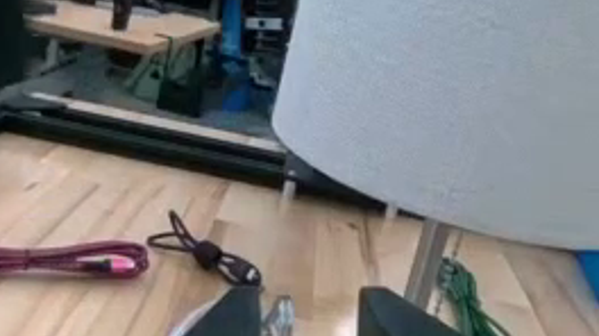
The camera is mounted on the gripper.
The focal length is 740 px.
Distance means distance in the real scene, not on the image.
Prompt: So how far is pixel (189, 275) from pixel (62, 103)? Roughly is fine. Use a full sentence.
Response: The 3D distance between pixel (189, 275) and pixel (62, 103) comes to 410 mm.

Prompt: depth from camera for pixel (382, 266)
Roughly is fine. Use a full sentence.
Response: Looking through the camera, pixel (382, 266) is about 675 mm away.

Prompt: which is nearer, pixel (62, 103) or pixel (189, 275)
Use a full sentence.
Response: Of pixel (62, 103) and pixel (189, 275), the lower depth value goes to pixel (189, 275).

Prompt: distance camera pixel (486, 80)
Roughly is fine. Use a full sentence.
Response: In camera coordinates, pixel (486, 80) has a depth of 241 mm.

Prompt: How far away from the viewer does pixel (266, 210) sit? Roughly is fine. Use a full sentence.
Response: The distance from the camera to pixel (266, 210) is 749 mm.

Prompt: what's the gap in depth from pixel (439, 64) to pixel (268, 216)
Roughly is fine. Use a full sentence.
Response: Relative to pixel (439, 64), pixel (268, 216) is further back by 485 mm.

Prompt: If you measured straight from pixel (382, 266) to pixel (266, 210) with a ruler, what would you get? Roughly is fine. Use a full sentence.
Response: The actual distance between pixel (382, 266) and pixel (266, 210) is close to 140 mm.

